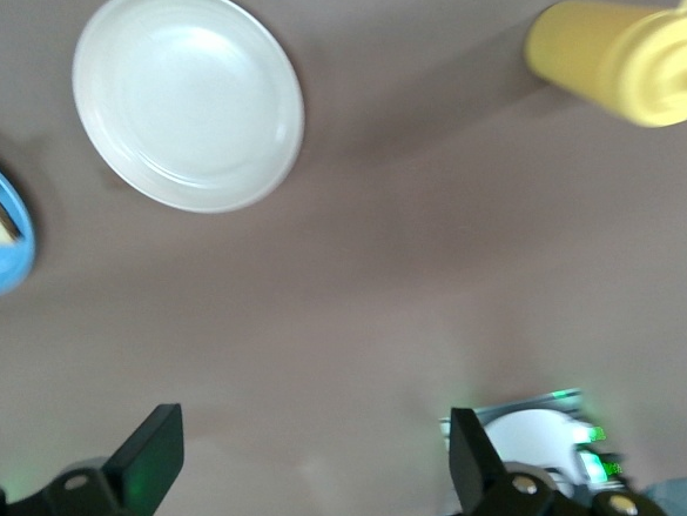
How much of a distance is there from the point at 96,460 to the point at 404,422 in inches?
18.29

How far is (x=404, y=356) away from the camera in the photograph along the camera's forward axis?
0.60 m

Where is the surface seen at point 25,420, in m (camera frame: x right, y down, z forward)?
(-0.461, 0.235, 0.663)

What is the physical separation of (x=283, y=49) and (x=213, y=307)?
0.31 m

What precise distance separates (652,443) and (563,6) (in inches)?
26.87

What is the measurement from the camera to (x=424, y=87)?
417 millimetres

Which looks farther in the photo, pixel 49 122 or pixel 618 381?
pixel 618 381

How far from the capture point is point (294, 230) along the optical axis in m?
0.50

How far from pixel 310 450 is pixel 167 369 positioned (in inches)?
10.09

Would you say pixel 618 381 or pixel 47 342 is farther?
pixel 618 381

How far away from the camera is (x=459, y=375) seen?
0.62m

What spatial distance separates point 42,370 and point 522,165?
0.65m

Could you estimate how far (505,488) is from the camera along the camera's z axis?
0.338ft

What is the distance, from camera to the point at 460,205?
0.48 metres

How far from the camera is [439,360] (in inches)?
23.94

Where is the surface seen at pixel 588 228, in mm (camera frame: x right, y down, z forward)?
(275, -33, 501)

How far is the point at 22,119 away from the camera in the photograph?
432 mm

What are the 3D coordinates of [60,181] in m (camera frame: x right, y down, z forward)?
(-0.291, -0.079, 0.466)

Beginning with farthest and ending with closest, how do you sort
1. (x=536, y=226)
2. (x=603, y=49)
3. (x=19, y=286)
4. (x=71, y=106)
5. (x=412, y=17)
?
1. (x=19, y=286)
2. (x=536, y=226)
3. (x=71, y=106)
4. (x=412, y=17)
5. (x=603, y=49)

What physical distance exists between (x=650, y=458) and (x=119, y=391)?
83.0 cm

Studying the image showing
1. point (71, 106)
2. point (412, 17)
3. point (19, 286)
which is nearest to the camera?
point (412, 17)

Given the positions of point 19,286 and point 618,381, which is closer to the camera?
point 19,286

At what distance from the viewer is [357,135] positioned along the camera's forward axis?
1.450ft
